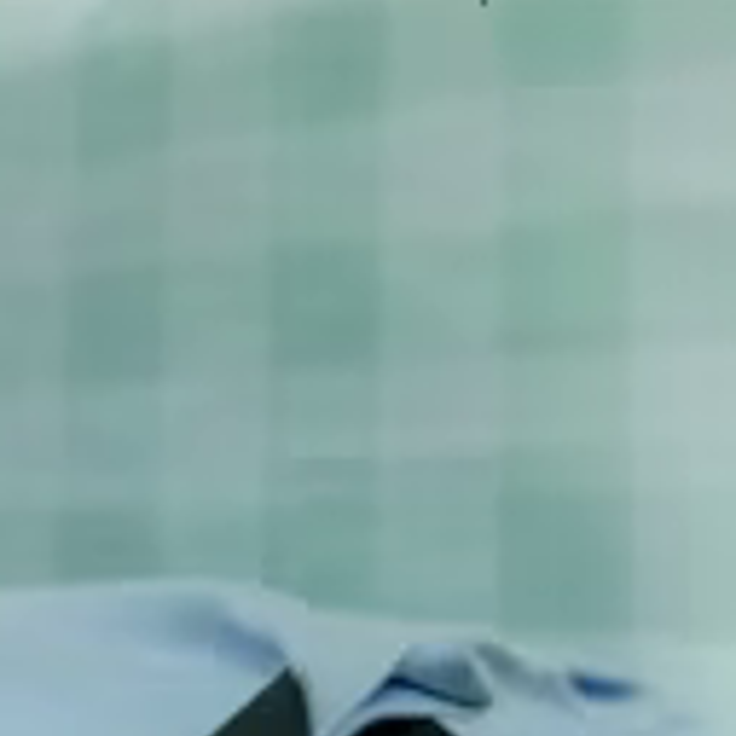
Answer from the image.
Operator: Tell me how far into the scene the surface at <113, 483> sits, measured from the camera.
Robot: 452 mm
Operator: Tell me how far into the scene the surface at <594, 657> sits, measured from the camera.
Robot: 383 mm
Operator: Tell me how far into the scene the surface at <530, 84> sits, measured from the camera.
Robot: 421 mm
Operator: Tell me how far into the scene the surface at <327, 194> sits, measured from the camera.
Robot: 440 mm
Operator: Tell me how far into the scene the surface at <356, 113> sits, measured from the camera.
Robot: 441 mm
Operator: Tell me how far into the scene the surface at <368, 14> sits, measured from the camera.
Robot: 446 mm
